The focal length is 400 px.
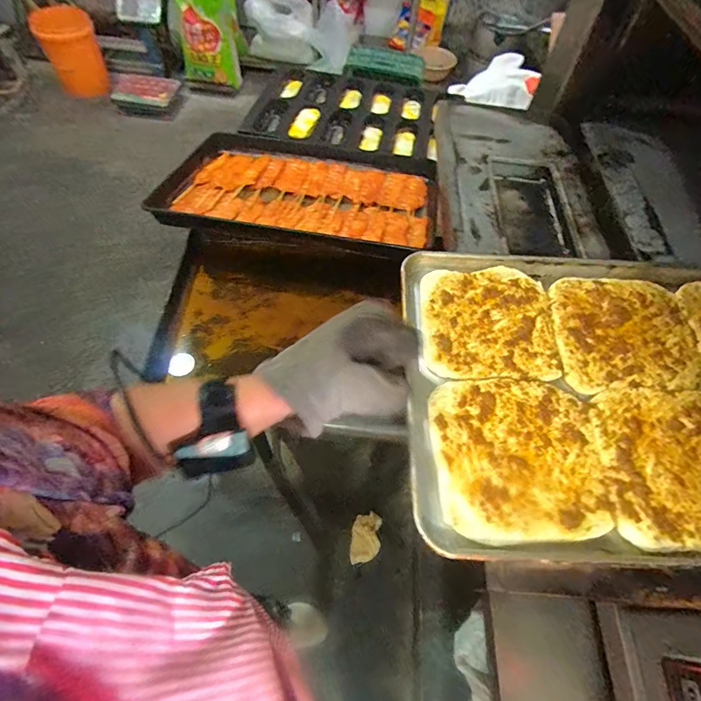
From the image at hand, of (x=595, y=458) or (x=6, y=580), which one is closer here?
(x=6, y=580)

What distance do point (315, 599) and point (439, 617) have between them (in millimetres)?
381

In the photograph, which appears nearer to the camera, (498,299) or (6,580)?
(6,580)

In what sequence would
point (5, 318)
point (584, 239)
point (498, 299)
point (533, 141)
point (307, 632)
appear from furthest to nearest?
point (5, 318)
point (307, 632)
point (533, 141)
point (584, 239)
point (498, 299)

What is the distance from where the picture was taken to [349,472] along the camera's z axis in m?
1.32

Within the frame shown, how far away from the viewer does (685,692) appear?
434 millimetres

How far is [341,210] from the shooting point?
3.036 feet

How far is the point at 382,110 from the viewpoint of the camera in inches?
47.50

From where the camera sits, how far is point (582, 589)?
391 mm

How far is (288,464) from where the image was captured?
1.34 m

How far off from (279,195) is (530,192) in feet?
1.97

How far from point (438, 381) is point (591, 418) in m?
0.19

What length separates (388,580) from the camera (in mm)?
1177

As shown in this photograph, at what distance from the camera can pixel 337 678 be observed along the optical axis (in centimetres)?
108.9

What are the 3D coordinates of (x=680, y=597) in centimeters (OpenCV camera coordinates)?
(33.2, 24.8, 39.9)

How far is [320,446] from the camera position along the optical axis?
1.34 meters

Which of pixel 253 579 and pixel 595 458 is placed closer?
pixel 595 458

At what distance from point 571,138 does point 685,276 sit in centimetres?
44.3

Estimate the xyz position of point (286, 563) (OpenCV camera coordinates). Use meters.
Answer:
(-0.202, 0.673, 1.254)

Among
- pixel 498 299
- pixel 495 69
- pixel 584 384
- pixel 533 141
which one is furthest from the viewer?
pixel 495 69

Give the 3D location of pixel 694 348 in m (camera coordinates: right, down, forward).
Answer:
(0.469, -0.003, 0.540)

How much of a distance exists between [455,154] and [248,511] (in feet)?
3.92

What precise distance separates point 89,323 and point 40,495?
1859 millimetres
